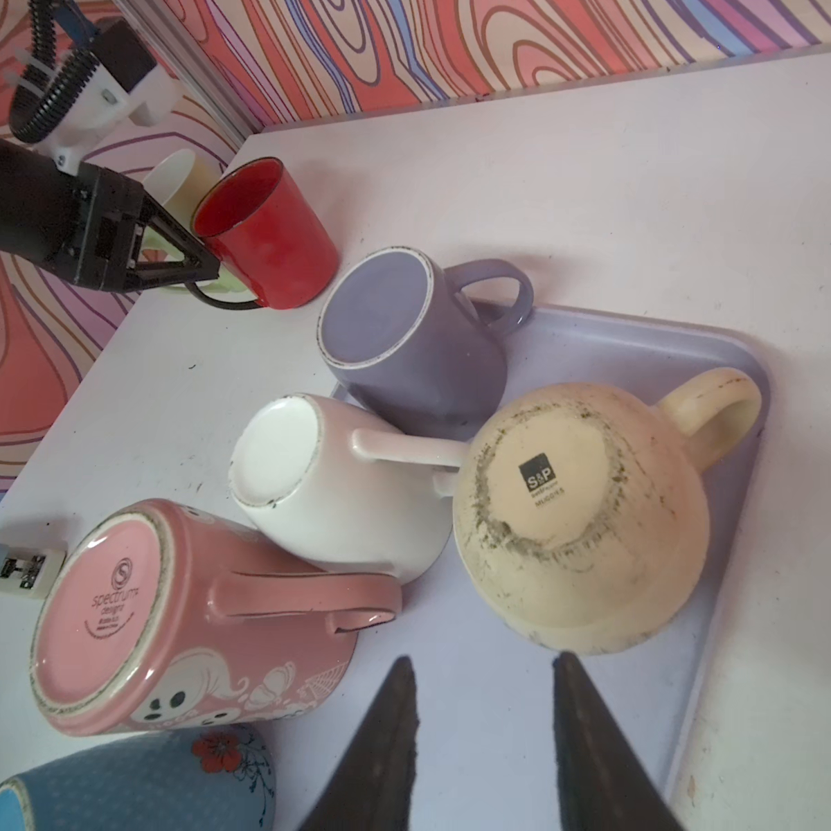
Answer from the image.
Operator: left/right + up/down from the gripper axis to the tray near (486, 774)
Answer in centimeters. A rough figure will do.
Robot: Go 1 cm right and 14 cm down.
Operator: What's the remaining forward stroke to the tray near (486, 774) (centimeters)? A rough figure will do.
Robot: 6 cm more.
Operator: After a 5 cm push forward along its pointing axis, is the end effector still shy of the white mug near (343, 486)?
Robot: yes
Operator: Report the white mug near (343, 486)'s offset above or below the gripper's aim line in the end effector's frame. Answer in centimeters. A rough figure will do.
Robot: It's 3 cm down in the gripper's frame.
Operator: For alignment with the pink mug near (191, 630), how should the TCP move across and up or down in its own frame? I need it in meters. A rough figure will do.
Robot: Shift 0.11 m left and 0.06 m down.
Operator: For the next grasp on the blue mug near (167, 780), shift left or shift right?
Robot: Left for the blue mug near (167, 780).
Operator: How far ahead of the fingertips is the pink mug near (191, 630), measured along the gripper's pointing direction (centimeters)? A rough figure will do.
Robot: Estimated 6 cm.
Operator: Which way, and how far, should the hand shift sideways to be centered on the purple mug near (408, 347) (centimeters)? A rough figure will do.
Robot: Probably 3 cm left.
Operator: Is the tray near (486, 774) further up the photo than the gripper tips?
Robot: No.
